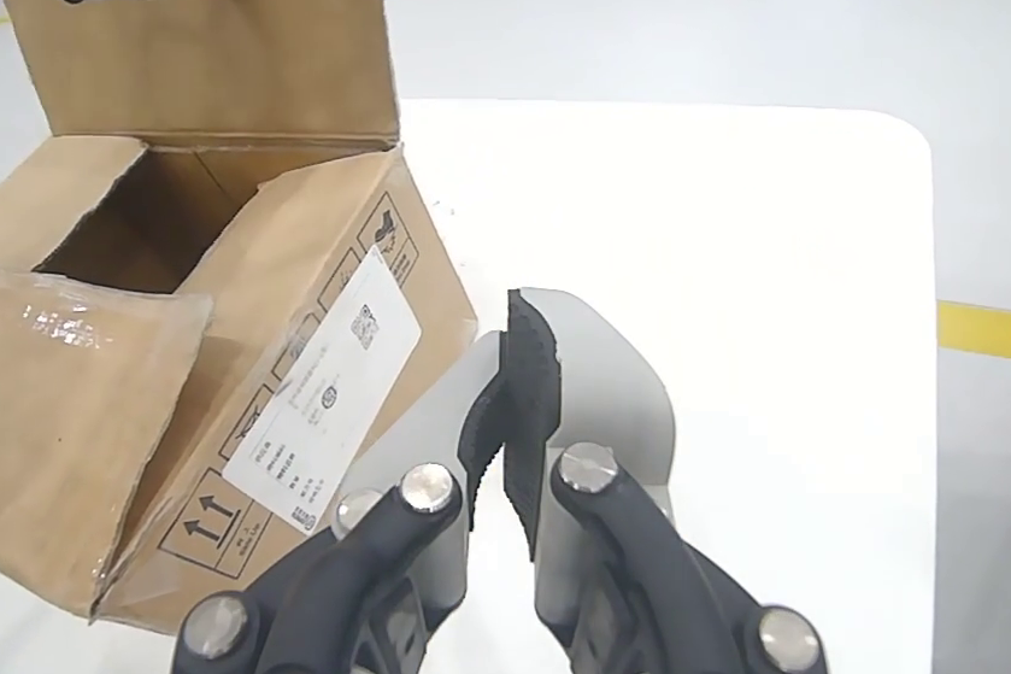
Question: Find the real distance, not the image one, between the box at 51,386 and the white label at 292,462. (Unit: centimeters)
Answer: About 10.4 centimeters.

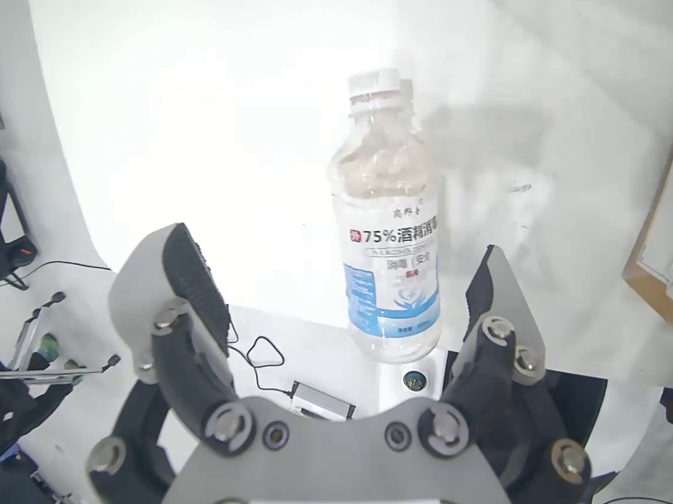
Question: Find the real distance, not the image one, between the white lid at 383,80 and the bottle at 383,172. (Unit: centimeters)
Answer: About 4.8 centimeters.

